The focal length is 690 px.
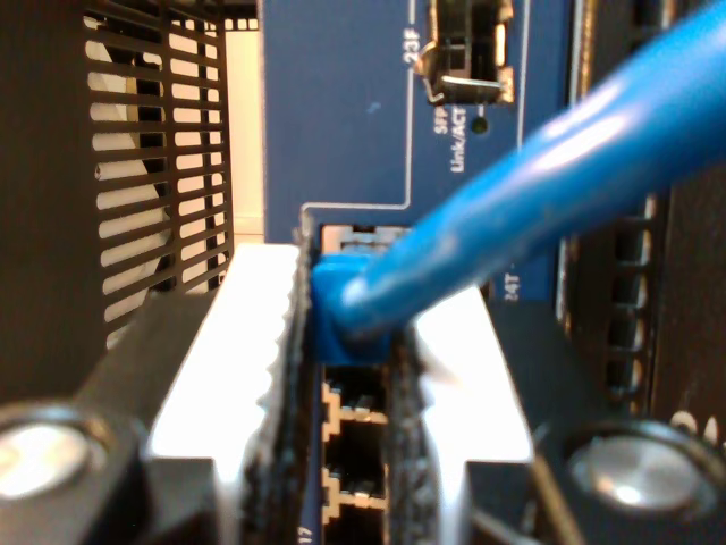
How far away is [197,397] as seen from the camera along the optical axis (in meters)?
0.072

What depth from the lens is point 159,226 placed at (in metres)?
0.436

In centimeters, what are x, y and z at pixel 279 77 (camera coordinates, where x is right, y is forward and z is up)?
(-1.4, 10.5, 2.9)

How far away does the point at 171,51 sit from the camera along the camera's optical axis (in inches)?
17.48

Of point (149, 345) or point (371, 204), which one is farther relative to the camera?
point (371, 204)

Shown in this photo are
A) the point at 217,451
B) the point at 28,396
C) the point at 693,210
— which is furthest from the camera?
the point at 28,396

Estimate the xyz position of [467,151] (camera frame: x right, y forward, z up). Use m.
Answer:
(0.014, 0.103, 0.018)

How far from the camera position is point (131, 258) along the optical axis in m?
0.402

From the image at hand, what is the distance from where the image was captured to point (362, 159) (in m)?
0.106

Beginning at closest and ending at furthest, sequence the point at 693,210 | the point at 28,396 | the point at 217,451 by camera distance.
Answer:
the point at 217,451 < the point at 693,210 < the point at 28,396

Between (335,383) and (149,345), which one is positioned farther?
(335,383)

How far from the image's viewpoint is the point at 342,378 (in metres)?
0.122

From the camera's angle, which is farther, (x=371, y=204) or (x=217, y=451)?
(x=371, y=204)

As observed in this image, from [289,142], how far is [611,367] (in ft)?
0.193

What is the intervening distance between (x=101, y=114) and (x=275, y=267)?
0.298 metres

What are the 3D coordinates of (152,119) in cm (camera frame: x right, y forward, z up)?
(-13.6, 43.2, 9.3)

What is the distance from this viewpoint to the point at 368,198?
0.353ft

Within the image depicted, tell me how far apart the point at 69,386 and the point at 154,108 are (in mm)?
176

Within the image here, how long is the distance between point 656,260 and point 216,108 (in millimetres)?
485

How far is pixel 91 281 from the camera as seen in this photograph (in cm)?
35.9

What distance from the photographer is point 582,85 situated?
9.6cm

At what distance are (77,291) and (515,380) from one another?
1.042ft

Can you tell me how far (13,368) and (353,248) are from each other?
0.837 ft
